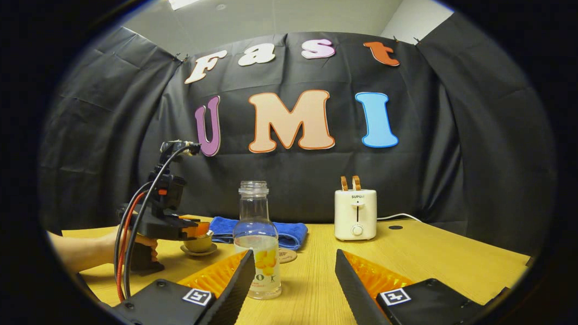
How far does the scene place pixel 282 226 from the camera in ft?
1.762

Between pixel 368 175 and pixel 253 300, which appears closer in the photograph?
pixel 253 300

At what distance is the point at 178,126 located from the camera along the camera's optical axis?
908 millimetres

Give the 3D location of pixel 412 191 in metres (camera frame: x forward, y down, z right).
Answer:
(0.601, 0.131, 0.535)

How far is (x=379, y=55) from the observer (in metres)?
0.747

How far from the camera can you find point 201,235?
311 millimetres

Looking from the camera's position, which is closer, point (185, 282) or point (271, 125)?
point (185, 282)

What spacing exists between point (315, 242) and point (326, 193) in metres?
0.276

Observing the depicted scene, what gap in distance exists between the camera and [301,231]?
0.472 m

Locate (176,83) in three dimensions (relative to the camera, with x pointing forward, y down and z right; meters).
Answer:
(0.978, -0.705, -0.856)

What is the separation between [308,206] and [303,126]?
1.282ft

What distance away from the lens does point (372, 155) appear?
0.659 m

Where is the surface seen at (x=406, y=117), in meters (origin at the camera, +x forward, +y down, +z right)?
(0.643, -0.255, 0.537)

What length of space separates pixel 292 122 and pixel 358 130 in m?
0.286

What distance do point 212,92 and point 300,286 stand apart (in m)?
1.103

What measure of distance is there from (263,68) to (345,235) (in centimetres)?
100.4

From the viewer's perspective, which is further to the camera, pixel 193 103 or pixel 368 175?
pixel 193 103

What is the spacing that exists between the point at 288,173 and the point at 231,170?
278mm

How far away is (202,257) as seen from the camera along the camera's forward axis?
0.309 meters

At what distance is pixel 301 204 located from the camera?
713 millimetres

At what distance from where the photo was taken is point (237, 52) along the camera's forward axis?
3.160 ft

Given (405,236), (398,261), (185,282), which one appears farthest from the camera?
(405,236)

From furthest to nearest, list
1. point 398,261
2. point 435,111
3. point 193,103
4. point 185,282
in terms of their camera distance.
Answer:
point 193,103 → point 435,111 → point 398,261 → point 185,282
